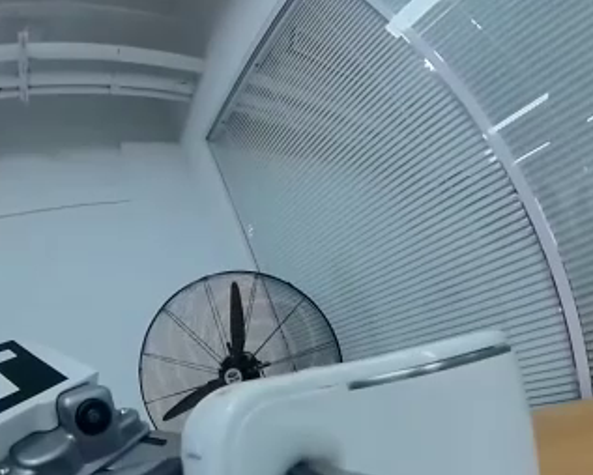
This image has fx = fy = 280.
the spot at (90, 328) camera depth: 0.878 metres.
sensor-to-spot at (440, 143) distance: 0.753 metres.
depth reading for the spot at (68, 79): 1.079 metres.
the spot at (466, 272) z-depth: 0.719 metres.
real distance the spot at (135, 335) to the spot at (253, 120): 1.050 metres.
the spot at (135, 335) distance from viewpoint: 0.964 metres.
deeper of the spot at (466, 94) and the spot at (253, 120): The spot at (253, 120).
